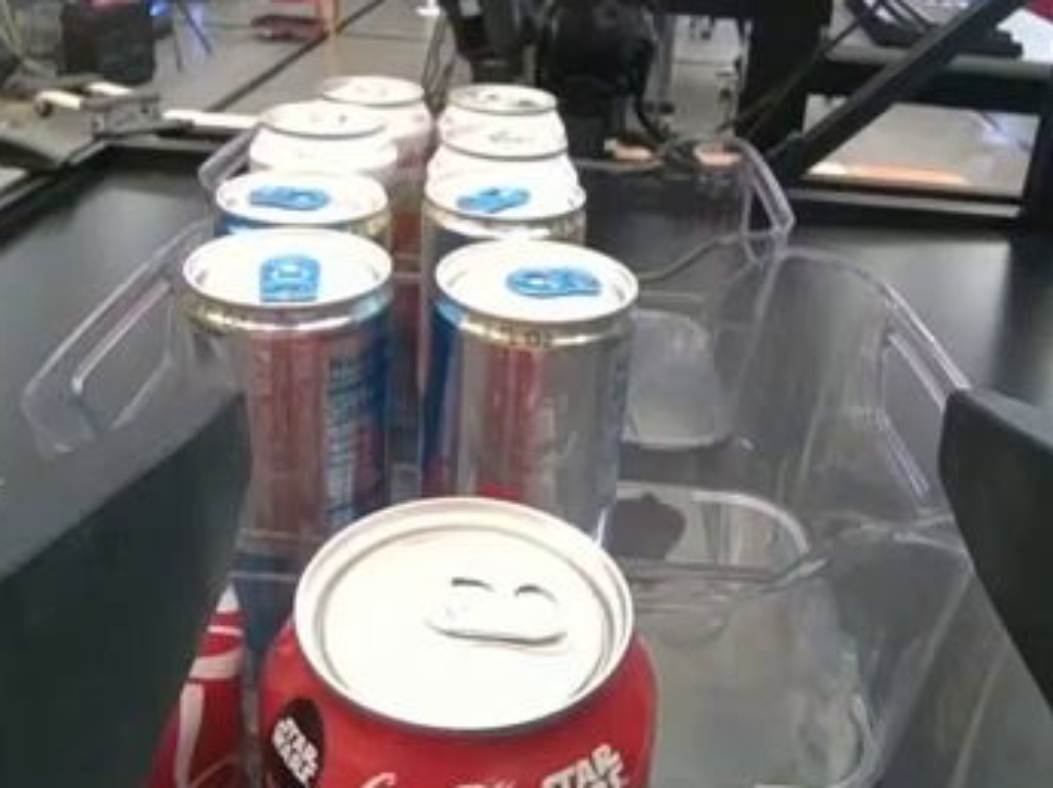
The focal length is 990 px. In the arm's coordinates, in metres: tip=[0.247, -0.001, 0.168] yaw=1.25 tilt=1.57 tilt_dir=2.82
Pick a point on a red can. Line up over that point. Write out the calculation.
Red can: at (462, 673)
Where the gripper would land: below the picture
Offset right in the picture ≈ -0.018 m
Offset up in the picture ≈ 0.018 m
Picture right, in the arm's axes = (cos(yaw), sin(yaw)) = (cos(1.25), sin(1.25)) = (0.315, 0.949)
Picture up, in the arm's axes = (-sin(yaw), cos(yaw)) = (-0.949, 0.315)
Move = offset right * picture right + offset up * picture up = -0.018 * (0.315, 0.949) + 0.018 * (-0.949, 0.315) = (-0.023, -0.011) m
Goal = tip + move = (0.247, -0.001) + (-0.023, -0.011) = (0.224, -0.012) m
Distance to move = sqrt((-0.023)^2 + (-0.011)^2) = 0.025 m
Lined up already (within 0.02 m)? 0.025 >= 0.02, so no
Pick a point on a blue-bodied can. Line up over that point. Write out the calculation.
Blue-bodied can: at (529, 325)
Where the gripper would land: below the picture
Offset right in the picture ≈ -0.009 m
Offset up in the picture ≈ 0.116 m
Picture right, in the arm's axes = (cos(yaw), sin(yaw)) = (cos(1.25), sin(1.25)) = (0.315, 0.949)
Picture up, in the arm's axes = (-sin(yaw), cos(yaw)) = (-0.949, 0.315)
Move = offset right * picture right + offset up * picture up = -0.009 * (0.315, 0.949) + 0.116 * (-0.949, 0.315) = (-0.113, 0.028) m
Goal = tip + move = (0.247, -0.001) + (-0.113, 0.028) = (0.134, 0.027) m
Distance to move = sqrt((-0.113)^2 + 0.028^2) = 0.116 m
Lined up already (within 0.02 m)? 0.116 >= 0.02, so no
